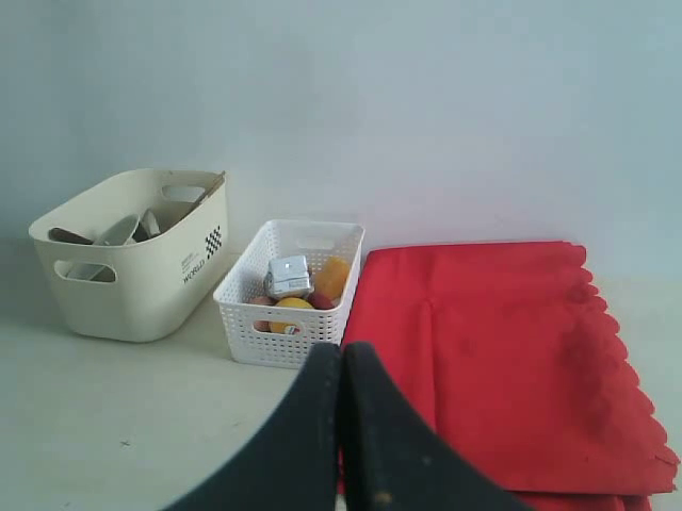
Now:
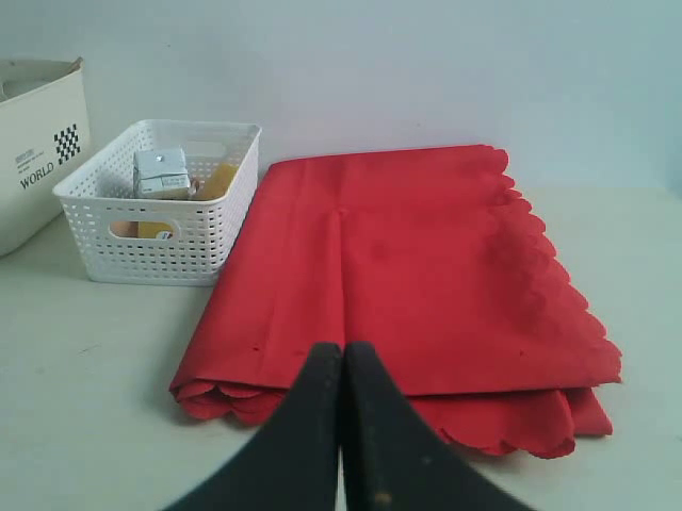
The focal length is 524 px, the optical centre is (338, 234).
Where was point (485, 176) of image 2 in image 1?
[563, 271]
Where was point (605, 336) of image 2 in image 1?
[666, 443]
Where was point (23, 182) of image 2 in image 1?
[185, 279]
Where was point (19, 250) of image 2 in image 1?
[179, 331]
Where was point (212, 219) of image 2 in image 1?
[330, 322]
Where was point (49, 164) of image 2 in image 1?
[201, 261]
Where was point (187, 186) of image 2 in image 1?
[307, 287]
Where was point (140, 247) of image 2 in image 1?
[273, 339]
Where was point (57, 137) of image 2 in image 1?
[207, 239]
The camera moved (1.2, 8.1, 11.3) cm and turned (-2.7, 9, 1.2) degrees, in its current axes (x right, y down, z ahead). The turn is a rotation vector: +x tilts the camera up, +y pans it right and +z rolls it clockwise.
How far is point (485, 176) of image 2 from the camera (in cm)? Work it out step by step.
Match in image 1: (563, 271)
Lens distortion: small
Without the rotation = (563, 271) rotated by (2.7, -9, -1.2) degrees = (471, 241)
Disparity in y = 241 − 176 = 65 px
Pixels from centre = 241 − 234 = 7 px
Depth = (focal length × move down − pixels from centre × move ahead) ÷ disparity = (524 × 8.1 − 7 × 11.3) ÷ 65 = (4244.4 − 79.1) ÷ 65 = 4165.3 ÷ 65 = 64.1 cm
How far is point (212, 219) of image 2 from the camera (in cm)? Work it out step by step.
Match in image 1: (330, 322)
Lens distortion: small
Without the rotation = (330, 322) rotated by (2.7, -9, -1.2) degrees = (249, 299)
Disparity in y = 299 − 219 = 80 px
Pixels from centre = 299 − 234 = 65 px
Depth = (focal length × move down − pixels from centre × move ahead) ÷ disparity = (524 × 8.1 − 65 × 11.3) ÷ 80 = (4244.4 − 734.5) ÷ 80 = 3509.9 ÷ 80 = 43.9 cm
